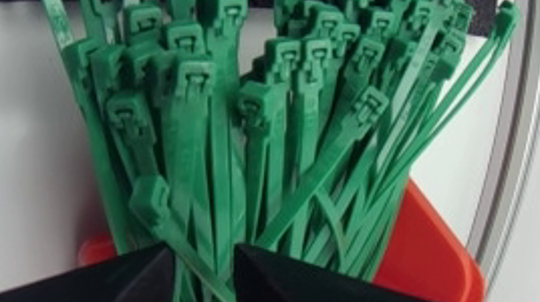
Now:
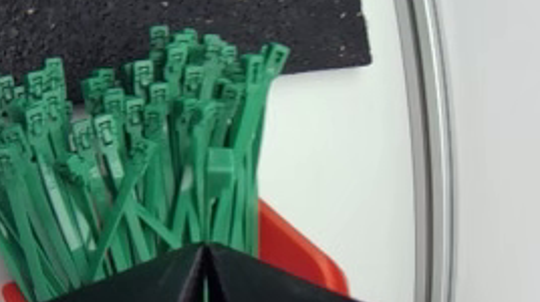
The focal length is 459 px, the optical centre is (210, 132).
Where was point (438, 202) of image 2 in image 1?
[507, 197]
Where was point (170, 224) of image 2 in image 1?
[336, 200]
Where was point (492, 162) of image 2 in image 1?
out of view
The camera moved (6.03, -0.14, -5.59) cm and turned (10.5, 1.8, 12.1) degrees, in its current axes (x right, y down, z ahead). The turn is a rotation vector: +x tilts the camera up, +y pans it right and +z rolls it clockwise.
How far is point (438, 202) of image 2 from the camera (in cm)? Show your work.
Same point in image 1: (507, 197)
Lens distortion: too large to triangulate
Depth by eye ≈ 44.8 cm
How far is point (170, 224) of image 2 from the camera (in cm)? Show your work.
Same point in image 1: (336, 200)
Lens distortion: small
Without the rotation = (336, 200) rotated by (-10.5, -1.8, -12.1) degrees = (346, 260)
Shift in x = 346 - 170 = 176 px
Pixels from centre = 346 - 210 = 136 px
Depth = (focal length × move right - pixels from centre × move ahead) / shift = (459 × 6.03 - 136 × (-5.59)) / 176 = (2767.77 - (-760.24)) / 176 = 3528.01 / 176 = 20.0 cm
